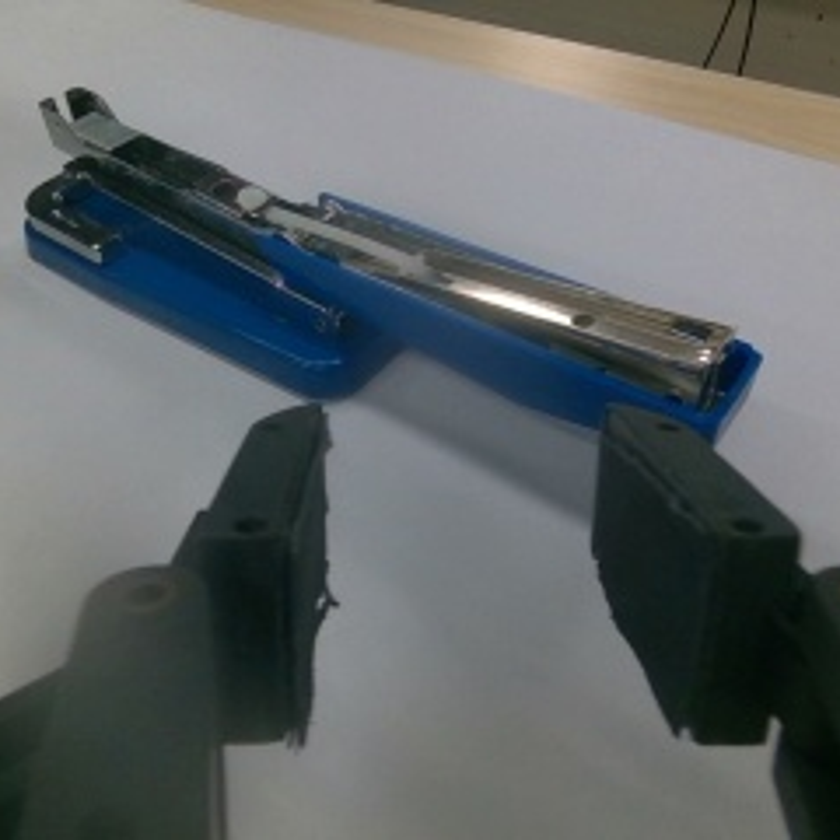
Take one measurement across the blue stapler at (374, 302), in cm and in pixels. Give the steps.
Actual size ≈ 4.5 cm
Endpoints: (341, 395), (405, 221)
Apparent size = √((405 - 341)² + (395 - 221)²) = 185 px
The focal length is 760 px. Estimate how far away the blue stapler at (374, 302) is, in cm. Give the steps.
Distance from the camera = focal length × actual size / apparent size = 760 × 4.5 / 185 = 18.5 cm
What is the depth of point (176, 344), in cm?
20.6
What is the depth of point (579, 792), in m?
0.123
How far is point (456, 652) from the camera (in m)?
0.141
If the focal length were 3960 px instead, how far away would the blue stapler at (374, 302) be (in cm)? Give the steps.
Distance from the camera = focal length × actual size / apparent size = 3960 × 4.5 / 185 = 96.3 cm
